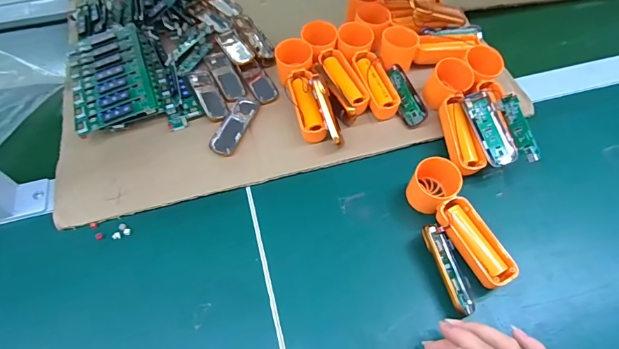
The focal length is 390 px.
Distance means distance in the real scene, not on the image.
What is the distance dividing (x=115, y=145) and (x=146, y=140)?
0.035 meters

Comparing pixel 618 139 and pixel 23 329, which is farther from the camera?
pixel 618 139

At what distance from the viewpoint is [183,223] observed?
0.398 meters

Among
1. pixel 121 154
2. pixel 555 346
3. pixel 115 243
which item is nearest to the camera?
pixel 555 346

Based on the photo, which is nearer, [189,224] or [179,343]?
[179,343]

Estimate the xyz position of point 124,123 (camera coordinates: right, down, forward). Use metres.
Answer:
(-0.213, -0.058, 0.450)

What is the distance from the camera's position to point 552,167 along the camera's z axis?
1.410 ft

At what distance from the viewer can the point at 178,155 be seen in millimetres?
430

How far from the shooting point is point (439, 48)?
47.1 centimetres

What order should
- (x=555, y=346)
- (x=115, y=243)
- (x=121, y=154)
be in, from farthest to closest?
1. (x=121, y=154)
2. (x=115, y=243)
3. (x=555, y=346)

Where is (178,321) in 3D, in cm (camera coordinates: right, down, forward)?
(-11.7, 13.1, 35.0)

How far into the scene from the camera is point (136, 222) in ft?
1.297

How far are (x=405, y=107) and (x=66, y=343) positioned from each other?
40.5 centimetres

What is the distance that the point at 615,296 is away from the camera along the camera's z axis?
358 millimetres

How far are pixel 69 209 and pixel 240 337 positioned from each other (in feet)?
0.722

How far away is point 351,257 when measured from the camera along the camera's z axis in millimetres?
381

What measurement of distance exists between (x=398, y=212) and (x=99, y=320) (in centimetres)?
29.7

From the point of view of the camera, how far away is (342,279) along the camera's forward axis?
371 millimetres

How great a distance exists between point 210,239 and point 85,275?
119mm

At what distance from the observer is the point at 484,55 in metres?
0.447

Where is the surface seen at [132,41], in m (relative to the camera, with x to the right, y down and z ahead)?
(-0.221, -0.166, 0.491)

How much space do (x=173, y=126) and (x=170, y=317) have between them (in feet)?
0.688

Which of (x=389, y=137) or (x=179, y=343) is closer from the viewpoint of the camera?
(x=179, y=343)
